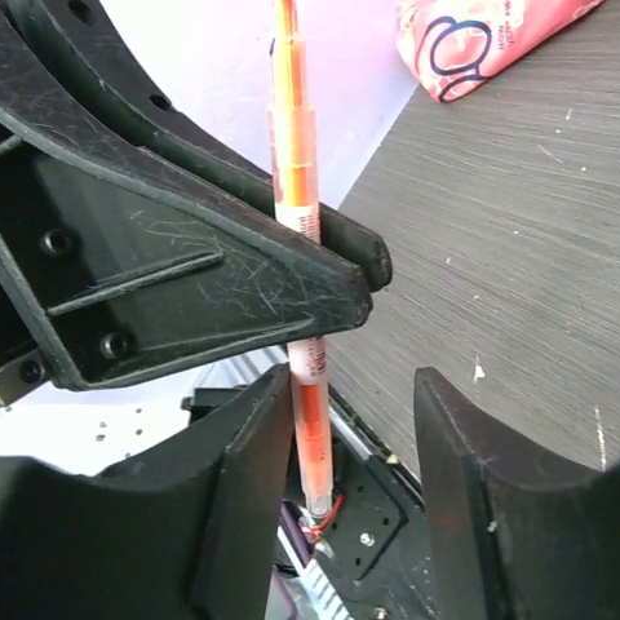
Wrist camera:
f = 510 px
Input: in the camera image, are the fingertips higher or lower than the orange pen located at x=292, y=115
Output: lower
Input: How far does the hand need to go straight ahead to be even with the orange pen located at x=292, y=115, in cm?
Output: about 2 centimeters
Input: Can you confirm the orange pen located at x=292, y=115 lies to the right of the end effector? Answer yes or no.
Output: no
